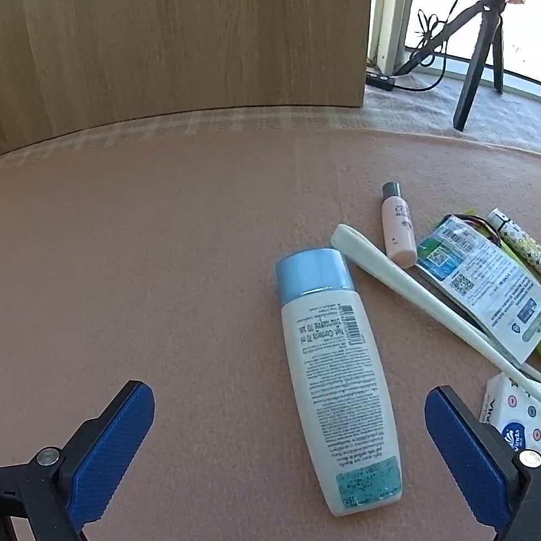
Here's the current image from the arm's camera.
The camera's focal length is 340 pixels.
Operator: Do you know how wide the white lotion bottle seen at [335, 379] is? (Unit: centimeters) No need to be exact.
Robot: Just about 5cm.
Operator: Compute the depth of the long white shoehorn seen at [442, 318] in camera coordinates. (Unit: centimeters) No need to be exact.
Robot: The camera is 20cm from the long white shoehorn seen at [442, 318].
